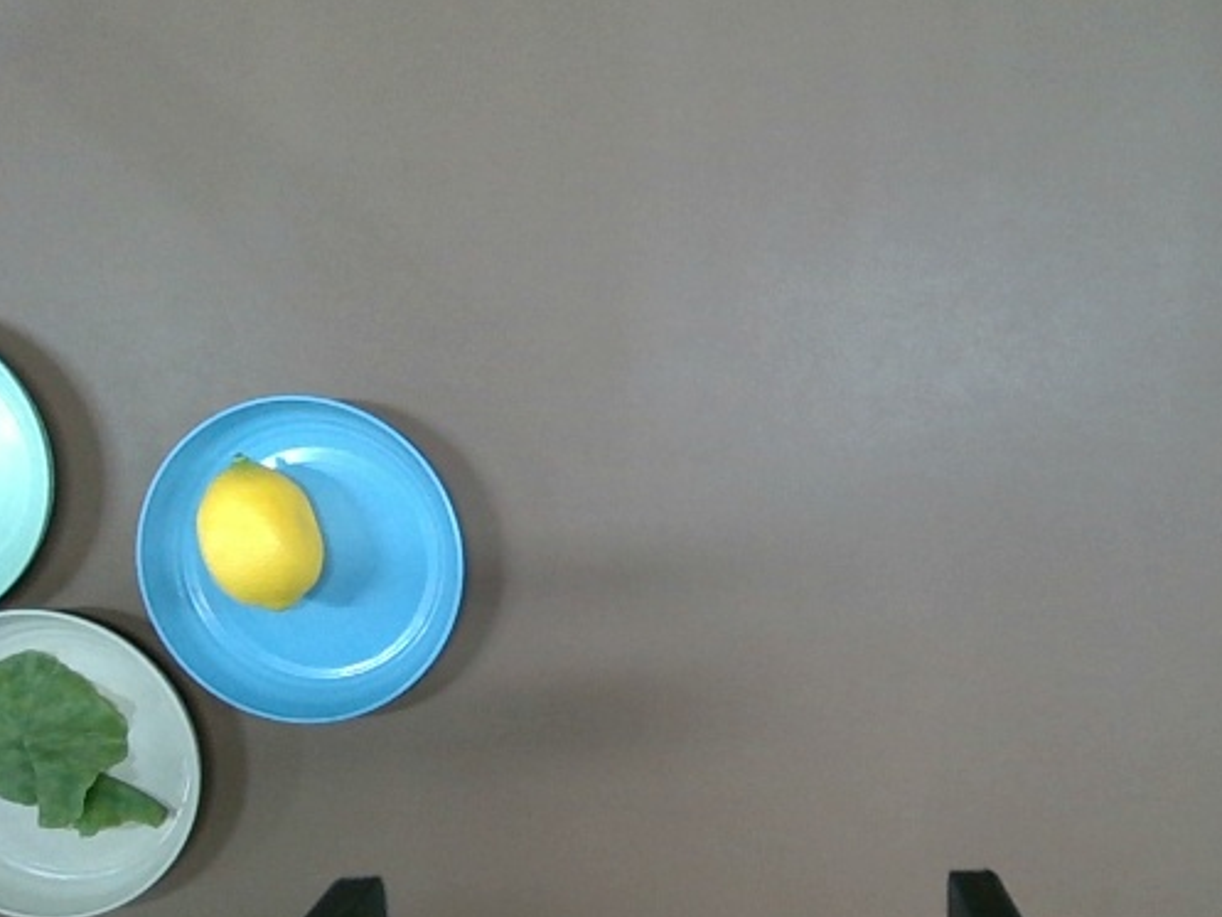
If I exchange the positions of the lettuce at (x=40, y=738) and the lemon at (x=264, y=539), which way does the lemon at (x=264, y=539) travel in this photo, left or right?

left

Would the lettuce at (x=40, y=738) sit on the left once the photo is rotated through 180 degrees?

no

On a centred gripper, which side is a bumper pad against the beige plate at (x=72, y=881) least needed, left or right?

right

